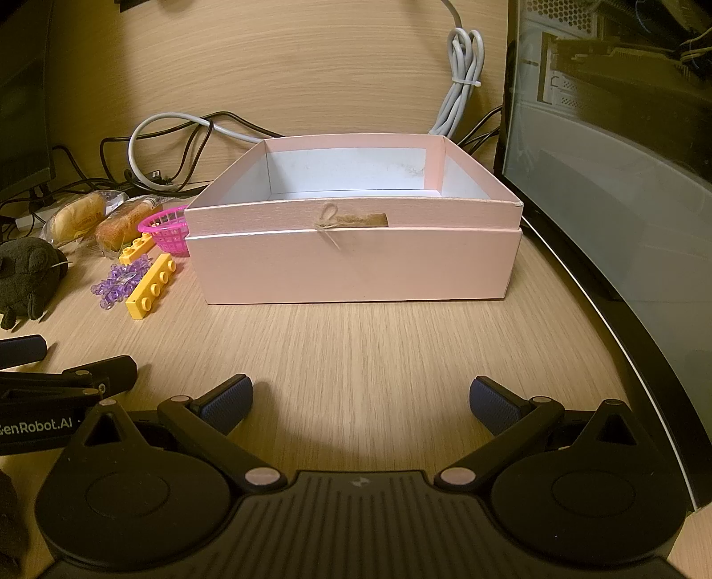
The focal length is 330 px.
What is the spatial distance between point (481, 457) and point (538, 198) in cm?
24.3

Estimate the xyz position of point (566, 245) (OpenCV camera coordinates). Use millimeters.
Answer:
(143, -37, 195)

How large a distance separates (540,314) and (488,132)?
0.251 metres

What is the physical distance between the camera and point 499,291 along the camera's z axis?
0.195 metres

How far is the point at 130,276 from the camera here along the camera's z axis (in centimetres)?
21.9

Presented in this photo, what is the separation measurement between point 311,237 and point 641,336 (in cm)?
18.1

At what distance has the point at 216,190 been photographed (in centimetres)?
19.4

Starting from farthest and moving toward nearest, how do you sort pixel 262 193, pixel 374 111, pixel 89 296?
pixel 374 111
pixel 262 193
pixel 89 296

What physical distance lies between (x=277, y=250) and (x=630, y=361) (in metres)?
0.200

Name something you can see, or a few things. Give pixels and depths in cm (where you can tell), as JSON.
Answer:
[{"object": "computer case", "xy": [622, 156], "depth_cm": 13.0}, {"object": "open pink box", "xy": [356, 267], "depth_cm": 18.5}, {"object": "purple snowflake", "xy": [114, 282], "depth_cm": 21.7}, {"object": "pink plastic basket", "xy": [171, 231], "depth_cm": 22.6}, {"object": "dark grey plush toy", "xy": [26, 276]}]

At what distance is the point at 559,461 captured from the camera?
5.4 centimetres

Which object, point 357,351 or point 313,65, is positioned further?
point 313,65

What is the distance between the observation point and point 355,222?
17.0cm

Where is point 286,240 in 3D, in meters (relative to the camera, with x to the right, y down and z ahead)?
(-0.038, -0.032, 0.175)

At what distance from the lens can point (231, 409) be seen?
105 mm

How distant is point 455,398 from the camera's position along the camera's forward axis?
144mm

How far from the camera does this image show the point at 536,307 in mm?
198

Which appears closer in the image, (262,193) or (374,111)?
(262,193)
